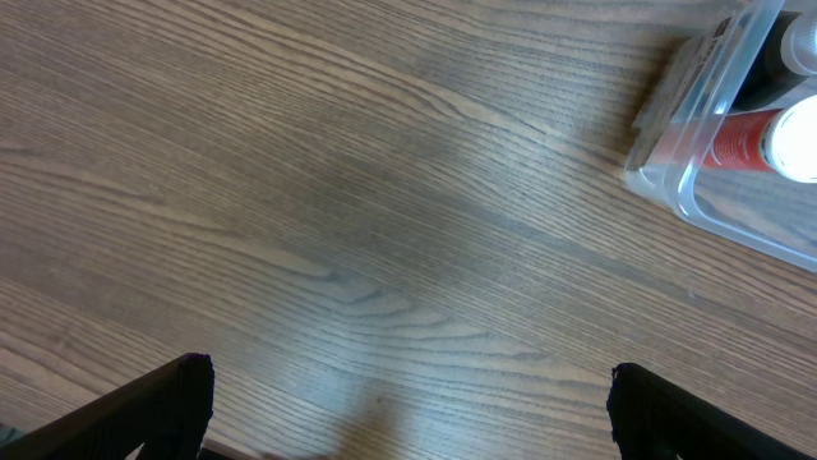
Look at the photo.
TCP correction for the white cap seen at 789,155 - Right by 15 cm, up by 3 cm.
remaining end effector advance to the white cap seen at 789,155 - 9 cm.
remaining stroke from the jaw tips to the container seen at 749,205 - 21 cm.
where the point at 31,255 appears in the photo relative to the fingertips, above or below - Above.
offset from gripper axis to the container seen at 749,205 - Right by 25 cm, down by 4 cm.
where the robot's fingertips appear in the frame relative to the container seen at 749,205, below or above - Below.
